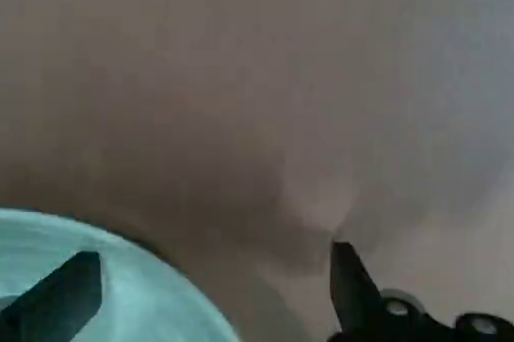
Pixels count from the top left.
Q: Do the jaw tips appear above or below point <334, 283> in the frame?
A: Above.
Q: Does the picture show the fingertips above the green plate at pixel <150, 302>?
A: Yes.
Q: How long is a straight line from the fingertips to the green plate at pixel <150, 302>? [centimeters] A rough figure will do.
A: 3 centimeters.
